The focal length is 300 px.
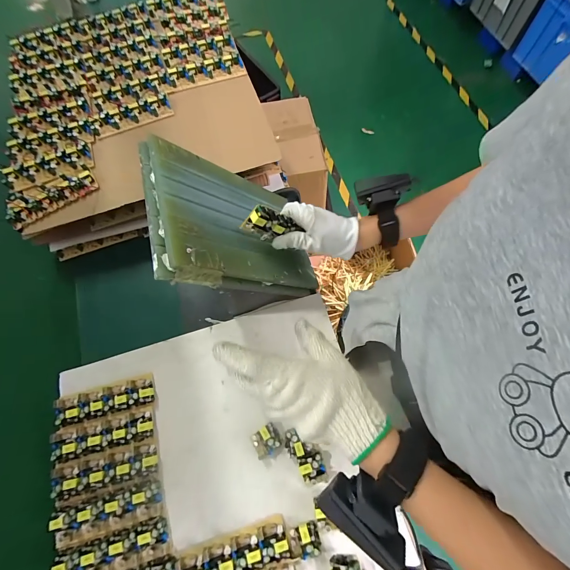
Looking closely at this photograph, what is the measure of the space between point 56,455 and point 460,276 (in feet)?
1.726

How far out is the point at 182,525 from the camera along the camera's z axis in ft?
1.249

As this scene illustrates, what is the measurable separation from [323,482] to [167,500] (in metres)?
0.207

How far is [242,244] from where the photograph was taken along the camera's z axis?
0.383 meters

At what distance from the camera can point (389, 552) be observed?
22.4 cm

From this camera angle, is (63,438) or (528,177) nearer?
(528,177)

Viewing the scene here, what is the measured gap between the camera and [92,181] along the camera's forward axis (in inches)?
18.48

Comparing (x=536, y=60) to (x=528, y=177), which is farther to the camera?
(x=536, y=60)

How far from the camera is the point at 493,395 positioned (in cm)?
17.6

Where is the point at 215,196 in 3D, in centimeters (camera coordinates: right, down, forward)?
(-9.1, -11.5, 38.8)

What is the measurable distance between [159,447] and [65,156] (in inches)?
18.75

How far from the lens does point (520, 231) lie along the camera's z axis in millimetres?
173

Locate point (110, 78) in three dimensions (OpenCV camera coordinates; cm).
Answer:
(-32.5, -38.5, 55.4)

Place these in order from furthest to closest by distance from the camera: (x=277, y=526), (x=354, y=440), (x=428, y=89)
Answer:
(x=428, y=89)
(x=277, y=526)
(x=354, y=440)

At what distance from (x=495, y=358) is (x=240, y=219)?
32.3cm

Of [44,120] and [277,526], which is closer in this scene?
[277,526]

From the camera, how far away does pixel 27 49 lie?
582 mm

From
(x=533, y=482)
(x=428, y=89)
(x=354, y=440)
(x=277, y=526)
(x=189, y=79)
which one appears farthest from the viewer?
(x=428, y=89)

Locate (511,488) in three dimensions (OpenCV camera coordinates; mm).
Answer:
(127, 114, 166)

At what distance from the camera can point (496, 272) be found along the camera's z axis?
0.183 metres

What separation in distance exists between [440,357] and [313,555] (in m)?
0.317

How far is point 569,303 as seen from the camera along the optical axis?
0.492ft

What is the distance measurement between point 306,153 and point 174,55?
46.6cm
